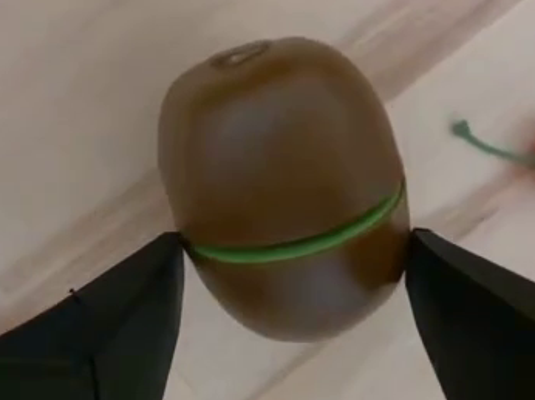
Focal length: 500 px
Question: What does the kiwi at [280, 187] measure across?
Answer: Roughly 4.9 centimeters.

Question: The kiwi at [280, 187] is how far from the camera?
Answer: Somewhere near 9.3 centimeters.

